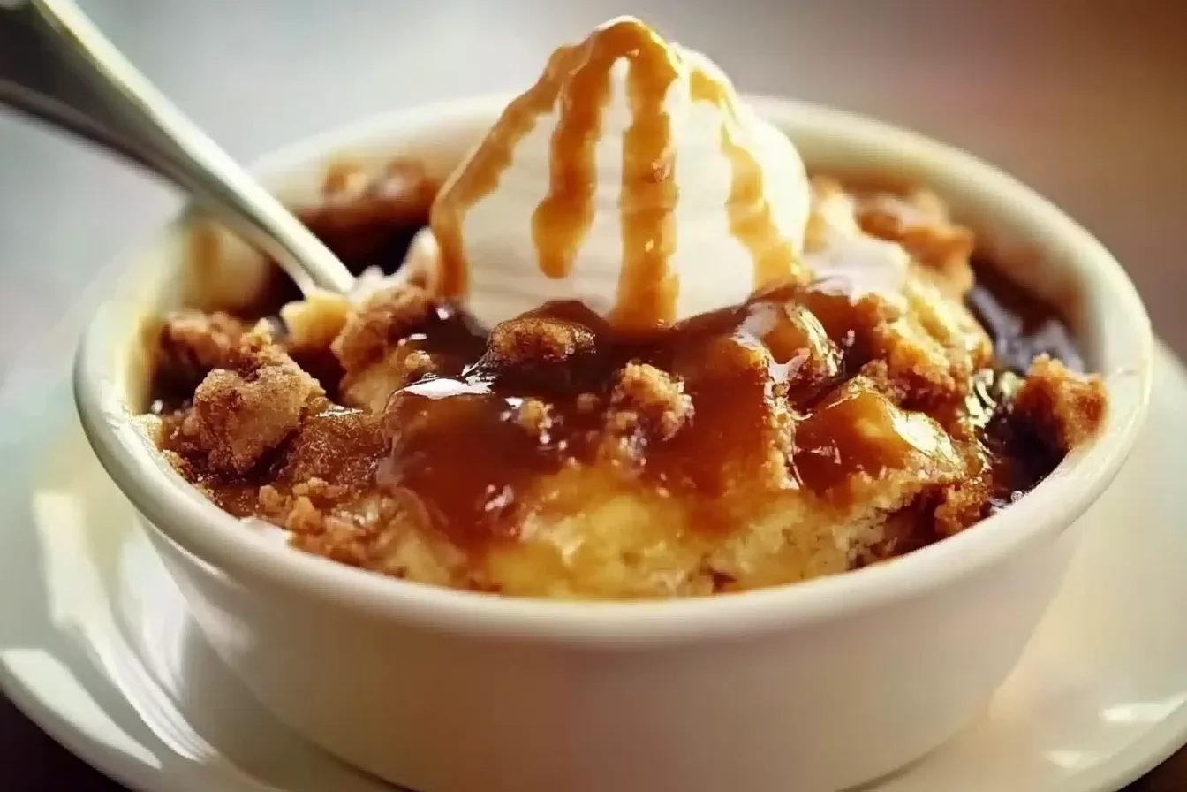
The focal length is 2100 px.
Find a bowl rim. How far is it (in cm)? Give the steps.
Location: (638, 618)
Endpoints: (124, 493), (1145, 401)
Size in pixels = sqrt((1145 - 124)^2 + (493 - 401)^2) = 1025 px
Actual size ≈ 12.0 cm
Distance = focal length * actual size / size in pixels = 2100 * 12.0 / 1025 = 24.6 cm
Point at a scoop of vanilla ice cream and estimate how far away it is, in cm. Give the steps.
Location: (623, 196)
Endpoints: (420, 242), (801, 161)
Size in pixels = sqrt((801 - 420)^2 + (242 - 161)^2) = 390 px
Actual size ≈ 5.2 cm
Distance = focal length * actual size / size in pixels = 2100 * 5.2 / 390 = 28.0 cm
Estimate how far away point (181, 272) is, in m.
0.313
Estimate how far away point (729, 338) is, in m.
0.270
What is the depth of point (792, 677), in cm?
23.9
